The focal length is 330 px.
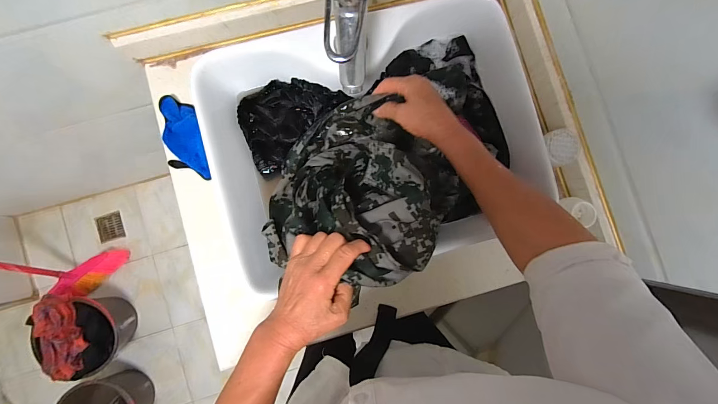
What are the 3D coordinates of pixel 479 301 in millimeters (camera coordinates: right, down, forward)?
(413, 343, 1123)

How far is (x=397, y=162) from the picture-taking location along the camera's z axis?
1.344 feet

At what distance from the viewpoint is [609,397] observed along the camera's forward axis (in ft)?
0.704

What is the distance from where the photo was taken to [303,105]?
1.728 ft

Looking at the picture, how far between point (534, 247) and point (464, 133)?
6.16 inches

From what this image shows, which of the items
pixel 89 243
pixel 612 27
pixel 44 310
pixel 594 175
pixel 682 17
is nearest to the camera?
pixel 682 17

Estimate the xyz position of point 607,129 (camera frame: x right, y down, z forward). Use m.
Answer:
(0.381, -0.111, 0.500)

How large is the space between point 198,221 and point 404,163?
1.346 feet

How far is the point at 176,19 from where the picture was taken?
0.532m

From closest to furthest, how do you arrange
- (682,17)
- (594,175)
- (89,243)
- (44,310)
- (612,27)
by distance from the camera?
1. (682,17)
2. (612,27)
3. (594,175)
4. (44,310)
5. (89,243)

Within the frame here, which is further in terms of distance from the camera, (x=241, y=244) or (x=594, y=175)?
(x=594, y=175)

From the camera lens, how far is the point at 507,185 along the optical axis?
37.5 centimetres

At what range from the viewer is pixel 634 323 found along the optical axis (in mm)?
268

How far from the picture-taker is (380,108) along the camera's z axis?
46.4cm

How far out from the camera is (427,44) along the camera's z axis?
54.0 cm

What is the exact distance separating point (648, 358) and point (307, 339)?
0.992 ft

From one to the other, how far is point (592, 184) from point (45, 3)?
2.868 feet

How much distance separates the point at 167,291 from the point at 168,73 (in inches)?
40.94

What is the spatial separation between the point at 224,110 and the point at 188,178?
182mm

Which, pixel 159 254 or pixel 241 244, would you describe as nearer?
pixel 241 244

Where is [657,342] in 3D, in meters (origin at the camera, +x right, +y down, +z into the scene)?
(0.230, 0.108, 0.252)

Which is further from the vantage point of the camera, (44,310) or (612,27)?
(44,310)

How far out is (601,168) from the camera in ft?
1.754
